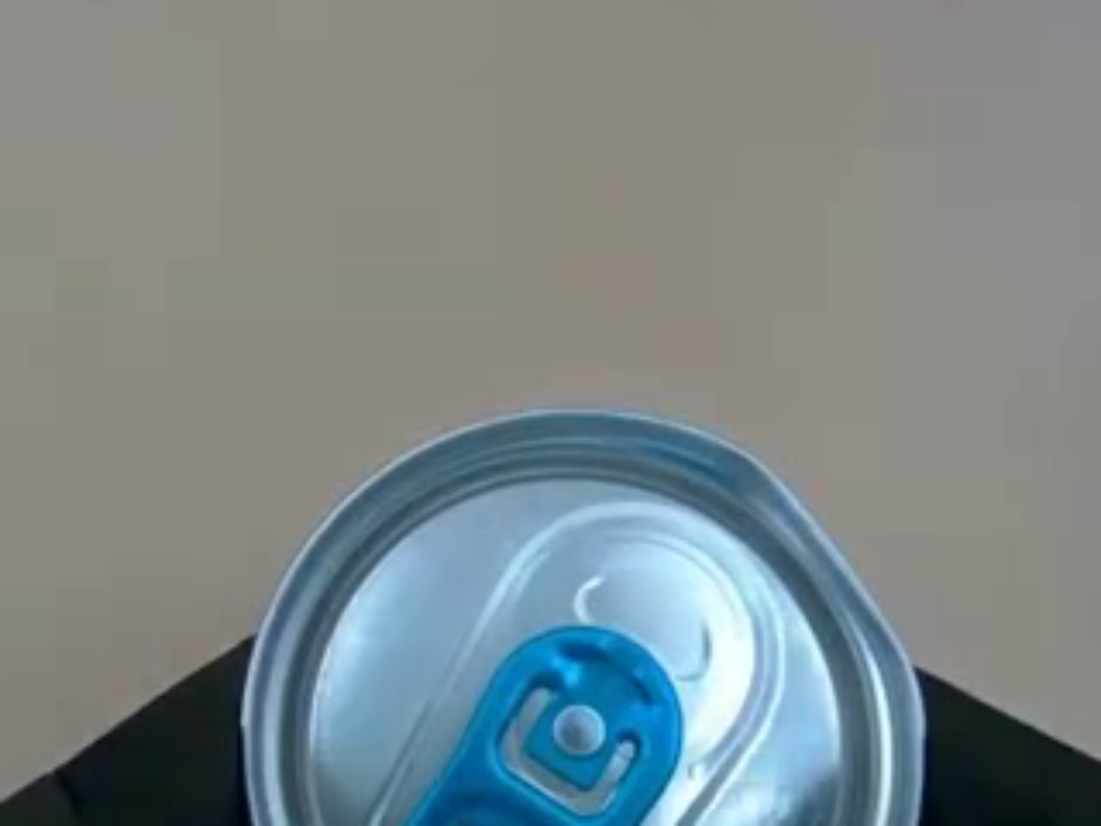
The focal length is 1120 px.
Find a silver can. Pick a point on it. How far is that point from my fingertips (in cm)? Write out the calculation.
Where the fingertips would meet: pixel (567, 686), depth: about 10.9 cm
Silver can: pixel (583, 703), depth: about 8.3 cm
Ahead = object depth - fingertip depth = 8.3 - 10.9 = -2.6 cm
Right of the fingertips: about -0.1 cm
Down from the fingertips: about -0.3 cm
Total distance = sqrt(ahead^2 + right^2 + down^2) = sqrt((-2.6)^2 + (-0.1)^2 + (-0.3)^2) = 2.6 cm
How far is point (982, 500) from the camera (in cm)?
25.8
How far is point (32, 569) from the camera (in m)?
0.22
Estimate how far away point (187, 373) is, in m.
0.24
